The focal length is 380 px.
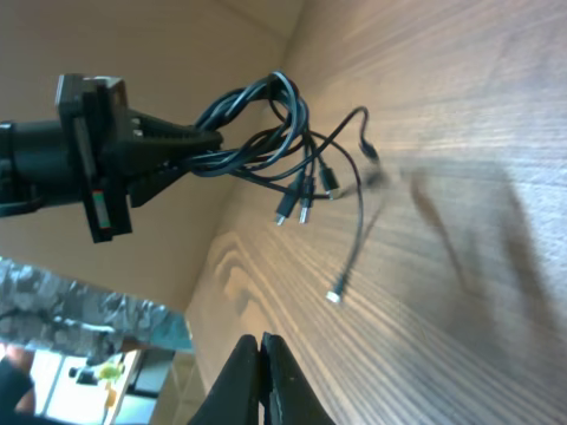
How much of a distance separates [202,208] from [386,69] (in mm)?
537

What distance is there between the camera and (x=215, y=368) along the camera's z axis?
0.598 meters

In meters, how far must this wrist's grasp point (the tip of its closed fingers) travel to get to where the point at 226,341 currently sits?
0.535

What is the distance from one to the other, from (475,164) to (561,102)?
63 mm

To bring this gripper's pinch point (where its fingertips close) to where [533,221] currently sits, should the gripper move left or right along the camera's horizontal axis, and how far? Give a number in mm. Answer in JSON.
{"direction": "right", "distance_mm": 152}

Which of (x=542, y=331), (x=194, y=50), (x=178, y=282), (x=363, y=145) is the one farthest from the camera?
(x=178, y=282)

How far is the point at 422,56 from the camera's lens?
1.282 ft

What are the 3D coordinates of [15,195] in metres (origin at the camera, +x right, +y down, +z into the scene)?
(-0.161, -0.010, 0.220)

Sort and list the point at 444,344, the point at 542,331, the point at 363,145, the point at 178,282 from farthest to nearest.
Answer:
the point at 178,282 → the point at 363,145 → the point at 444,344 → the point at 542,331

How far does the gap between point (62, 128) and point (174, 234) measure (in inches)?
25.90

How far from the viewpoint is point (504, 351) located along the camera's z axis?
8.70 inches

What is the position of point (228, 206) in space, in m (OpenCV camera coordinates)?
(-0.125, -0.015, 0.864)

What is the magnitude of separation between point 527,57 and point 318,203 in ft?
0.854

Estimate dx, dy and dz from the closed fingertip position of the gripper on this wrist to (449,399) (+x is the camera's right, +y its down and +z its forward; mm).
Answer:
(107, 81, 145)

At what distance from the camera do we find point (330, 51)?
2.034 ft

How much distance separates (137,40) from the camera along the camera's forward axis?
0.759 m

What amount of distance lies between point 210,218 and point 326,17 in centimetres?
47.7

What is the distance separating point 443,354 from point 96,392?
8.484ft

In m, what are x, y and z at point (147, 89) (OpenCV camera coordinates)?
(-0.284, -0.257, 0.780)

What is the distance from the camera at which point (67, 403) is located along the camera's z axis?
7.397ft

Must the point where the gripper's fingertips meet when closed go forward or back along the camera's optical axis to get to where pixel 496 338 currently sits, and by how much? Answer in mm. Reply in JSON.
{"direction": "forward", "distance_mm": 133}

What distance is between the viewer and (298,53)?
779 mm

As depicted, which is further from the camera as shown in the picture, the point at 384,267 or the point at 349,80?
the point at 349,80

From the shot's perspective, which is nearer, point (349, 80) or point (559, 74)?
point (559, 74)

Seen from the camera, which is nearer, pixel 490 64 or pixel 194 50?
pixel 490 64

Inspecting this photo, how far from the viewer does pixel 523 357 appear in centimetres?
21.1

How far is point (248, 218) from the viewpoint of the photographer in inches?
27.66
